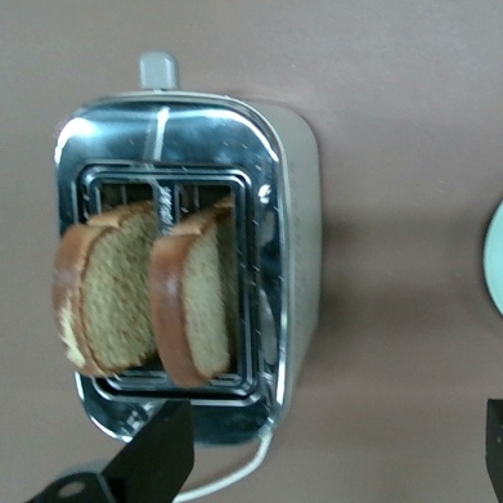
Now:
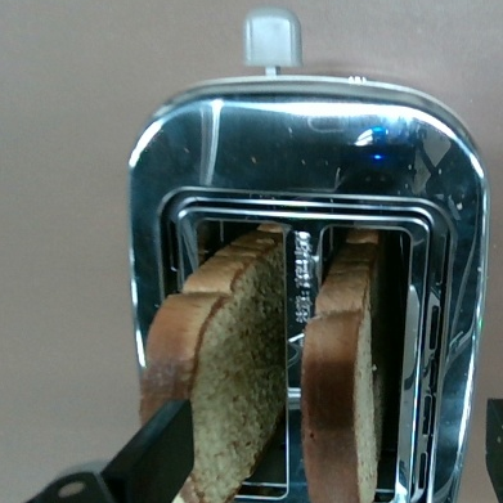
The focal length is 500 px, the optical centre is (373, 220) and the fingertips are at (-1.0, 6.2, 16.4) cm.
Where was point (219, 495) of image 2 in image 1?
[109, 360]
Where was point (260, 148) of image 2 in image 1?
[136, 135]
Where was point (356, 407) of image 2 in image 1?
[183, 284]
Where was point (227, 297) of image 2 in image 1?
[115, 228]
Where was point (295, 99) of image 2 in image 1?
[156, 105]
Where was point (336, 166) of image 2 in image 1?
[182, 145]
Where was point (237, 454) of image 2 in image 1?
[126, 341]
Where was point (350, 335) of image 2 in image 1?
[183, 243]
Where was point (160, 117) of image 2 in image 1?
[75, 117]
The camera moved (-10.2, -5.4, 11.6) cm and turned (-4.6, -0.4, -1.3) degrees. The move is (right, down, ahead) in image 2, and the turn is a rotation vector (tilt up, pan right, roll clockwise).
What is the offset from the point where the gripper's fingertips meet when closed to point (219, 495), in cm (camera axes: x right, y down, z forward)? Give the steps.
In image 1: (109, 360)
Lens distortion: small
Corrected for the turn = (109, 360) rotated by (4.6, 0.4, 1.3) degrees = (116, 311)
Shift in y = 311 - 495 = -184 px
Pixels from centre = 311 - 220 = 91 px
Depth = (focal length * move down - pixels from centre * move ahead) / shift = (500 * (-5.4) - 91 * 11.6) / (-184) = (-2700 - 1055.6) / (-184) = -3755.6 / (-184) = 20.4 cm
Right of the camera: about -6.4 cm
Down from the camera: about 11.4 cm
Offset = (right, down, depth) - fingertips = (-6.4, 11.4, 20.4) - (-1.0, 6.2, 16.4) = (-5.4, 5.2, 4.0) cm
Between the fingers? no
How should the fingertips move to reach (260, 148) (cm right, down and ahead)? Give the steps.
In image 1: (136, 135)
Lens distortion: small
Corrected for the turn = (136, 135) rotated by (4.6, 0.4, 1.3) degrees = (139, 88)
Shift in x = 139 - 260 = -121 px
Pixels from centre = 139 - 373 = -234 px
Depth = (focal length * move right - pixels from centre * move ahead) / shift = (500 * (-10.2) - (-234) * 11.6) / (-121) = (-5100 - (-2714.4)) / (-121) = -2385.6 / (-121) = 19.7 cm
Right of the camera = (x - centre x) * depth / focal length = (260 - 373) * 19.7 / 500 = -4.5 cm
Down from the camera = (y - centre y) * depth / focal length = (148 - 220) * 19.7 / 500 = -2.8 cm
Offset = (right, down, depth) - fingertips = (-4.5, -2.8, 19.7) - (-1.0, 6.2, 16.4) = (-3.5, -9.0, 3.3) cm
Between the fingers? no
